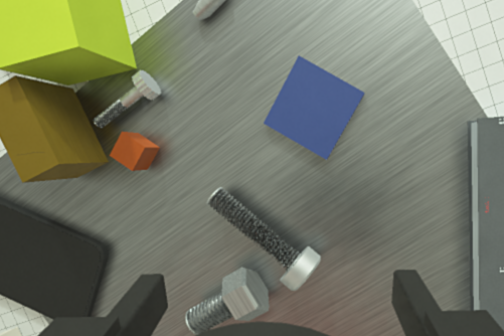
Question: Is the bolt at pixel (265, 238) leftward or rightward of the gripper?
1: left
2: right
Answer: 1

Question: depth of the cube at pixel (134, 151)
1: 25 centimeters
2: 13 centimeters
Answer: 1

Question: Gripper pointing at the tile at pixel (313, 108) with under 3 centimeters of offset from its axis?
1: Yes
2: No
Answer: 2

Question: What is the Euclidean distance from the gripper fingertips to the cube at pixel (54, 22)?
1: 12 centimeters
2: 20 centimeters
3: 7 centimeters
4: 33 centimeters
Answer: 2

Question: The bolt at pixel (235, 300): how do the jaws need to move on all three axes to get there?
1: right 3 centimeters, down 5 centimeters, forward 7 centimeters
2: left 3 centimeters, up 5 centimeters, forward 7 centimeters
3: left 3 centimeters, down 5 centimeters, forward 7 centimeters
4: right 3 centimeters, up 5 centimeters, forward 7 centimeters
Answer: 3

